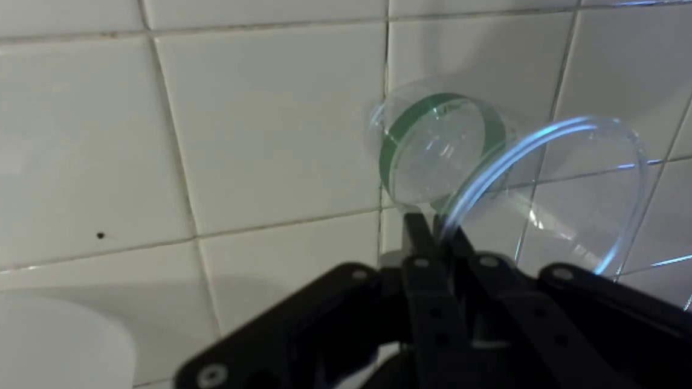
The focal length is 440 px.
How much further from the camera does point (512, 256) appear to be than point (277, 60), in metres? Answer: 0.116 m
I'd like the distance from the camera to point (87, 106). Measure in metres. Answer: 0.205 m
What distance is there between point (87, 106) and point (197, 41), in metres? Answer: 0.059 m
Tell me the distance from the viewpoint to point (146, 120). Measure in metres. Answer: 0.215 m
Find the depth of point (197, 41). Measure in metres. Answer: 0.203 m
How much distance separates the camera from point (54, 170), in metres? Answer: 0.216 m
